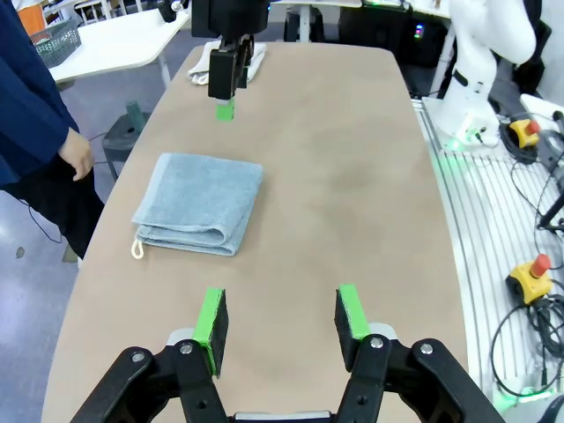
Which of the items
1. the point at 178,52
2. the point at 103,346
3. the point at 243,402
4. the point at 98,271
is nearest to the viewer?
the point at 243,402

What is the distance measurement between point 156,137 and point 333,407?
0.588 meters

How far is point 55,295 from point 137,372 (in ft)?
5.699

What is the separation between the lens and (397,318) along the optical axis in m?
0.401

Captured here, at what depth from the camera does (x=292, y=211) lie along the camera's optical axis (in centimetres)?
50.6

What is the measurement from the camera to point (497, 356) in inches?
18.58

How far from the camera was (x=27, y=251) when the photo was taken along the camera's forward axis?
1.493 m

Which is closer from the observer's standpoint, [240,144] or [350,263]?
[350,263]

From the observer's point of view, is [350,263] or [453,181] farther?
[453,181]

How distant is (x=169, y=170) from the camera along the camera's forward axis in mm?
540

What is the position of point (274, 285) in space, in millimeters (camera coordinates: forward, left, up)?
(436, 9, -94)

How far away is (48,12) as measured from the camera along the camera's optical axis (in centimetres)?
214.7

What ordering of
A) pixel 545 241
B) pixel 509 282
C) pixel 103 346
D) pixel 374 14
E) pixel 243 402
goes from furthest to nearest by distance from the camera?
pixel 374 14 > pixel 545 241 > pixel 509 282 > pixel 103 346 > pixel 243 402

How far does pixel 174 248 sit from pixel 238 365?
0.205 metres

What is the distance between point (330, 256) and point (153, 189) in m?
0.323

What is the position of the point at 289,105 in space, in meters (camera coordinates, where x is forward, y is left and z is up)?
(0.664, -0.018, 0.243)

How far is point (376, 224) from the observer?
488mm

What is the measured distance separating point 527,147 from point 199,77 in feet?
3.215

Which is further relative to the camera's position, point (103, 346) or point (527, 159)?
point (527, 159)

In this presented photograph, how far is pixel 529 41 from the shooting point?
1.424 feet

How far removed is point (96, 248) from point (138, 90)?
2.338 meters

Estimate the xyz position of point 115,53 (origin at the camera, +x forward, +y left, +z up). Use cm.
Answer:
(92.6, 58.7, 58.3)

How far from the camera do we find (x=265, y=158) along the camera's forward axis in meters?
0.573
